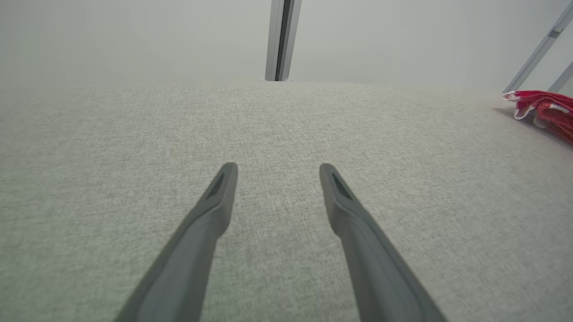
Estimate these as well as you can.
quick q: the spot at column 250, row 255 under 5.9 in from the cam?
yes
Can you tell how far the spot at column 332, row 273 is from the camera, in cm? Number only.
10.6
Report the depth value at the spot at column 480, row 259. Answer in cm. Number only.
12.2
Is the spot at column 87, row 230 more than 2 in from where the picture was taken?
yes
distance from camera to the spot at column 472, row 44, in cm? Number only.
70.0
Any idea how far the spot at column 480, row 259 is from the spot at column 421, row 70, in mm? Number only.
766
